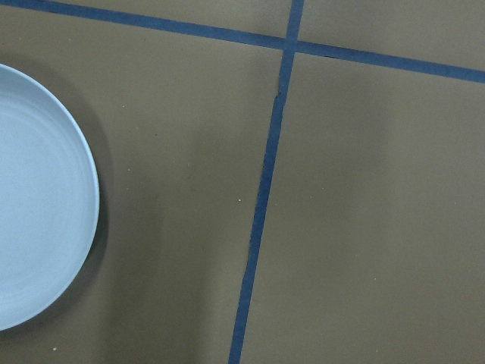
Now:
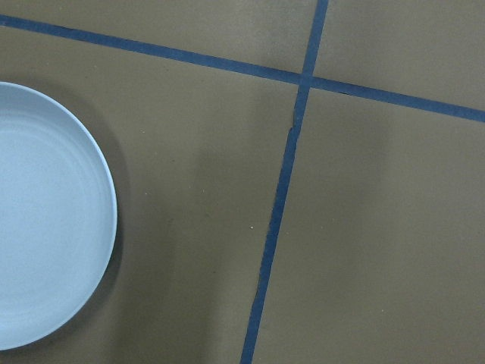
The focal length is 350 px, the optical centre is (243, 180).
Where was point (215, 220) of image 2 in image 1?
[202, 194]
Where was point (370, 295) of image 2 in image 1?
[363, 264]
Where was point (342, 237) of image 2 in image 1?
[333, 207]
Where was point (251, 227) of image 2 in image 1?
[239, 200]
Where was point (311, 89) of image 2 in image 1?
[296, 54]
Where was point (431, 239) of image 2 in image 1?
[424, 205]
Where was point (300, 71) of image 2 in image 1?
[284, 35]
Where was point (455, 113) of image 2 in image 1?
[446, 73]
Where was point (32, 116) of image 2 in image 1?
[7, 94]
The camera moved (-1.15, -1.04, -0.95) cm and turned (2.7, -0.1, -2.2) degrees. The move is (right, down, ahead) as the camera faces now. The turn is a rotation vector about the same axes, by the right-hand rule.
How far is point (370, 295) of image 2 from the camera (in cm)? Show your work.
In image 1: (363, 264)
Lens distortion: small
With the camera's turn undone = (363, 264) rotated by (-2.7, 0.1, 2.2) degrees = (362, 286)
Parallax in y = 286 − 295 = -9 px, too small to triangulate
Estimated depth ≈ 31.4 cm
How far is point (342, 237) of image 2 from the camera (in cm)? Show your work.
In image 1: (333, 207)
Lens distortion: small
With the camera's turn undone = (333, 207) rotated by (-2.7, 0.1, 2.2) degrees = (333, 227)
Parallax in y = 227 − 237 = -10 px
Pixels from centre = 227 − 180 = 47 px
Depth = (focal length × move down − pixels from centre × move ahead) ÷ parallax = (350 × (-1.04) − 47 × (-0.95)) ÷ (-10) = (-364 − (-44.65)) ÷ (-10) = -319.35 ÷ (-10) = 31.9 cm
